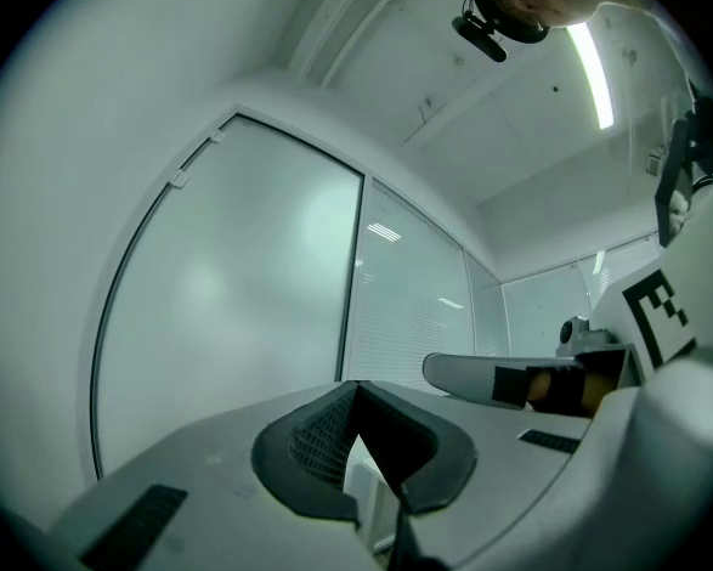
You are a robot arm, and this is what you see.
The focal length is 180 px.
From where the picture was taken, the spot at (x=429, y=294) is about 117.8 cm away.
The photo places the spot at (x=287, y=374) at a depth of 59.1 cm.
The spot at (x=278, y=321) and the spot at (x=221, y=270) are 27.6 cm apart.
